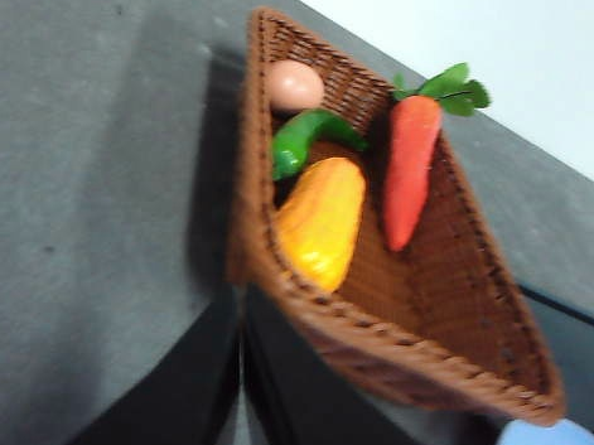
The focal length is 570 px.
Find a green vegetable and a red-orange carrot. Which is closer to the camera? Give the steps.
Green vegetable: at (303, 138), depth ≈ 38.3 cm
Red-orange carrot: at (409, 167), depth ≈ 43.1 cm
Depths: 38.3 < 43.1
Answer: green vegetable
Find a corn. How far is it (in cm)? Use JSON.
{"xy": [324, 222], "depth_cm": 29.4}
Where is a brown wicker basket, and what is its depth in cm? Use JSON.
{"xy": [404, 366], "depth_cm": 24.7}
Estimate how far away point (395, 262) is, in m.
0.397
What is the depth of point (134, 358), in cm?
24.4
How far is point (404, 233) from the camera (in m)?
0.401
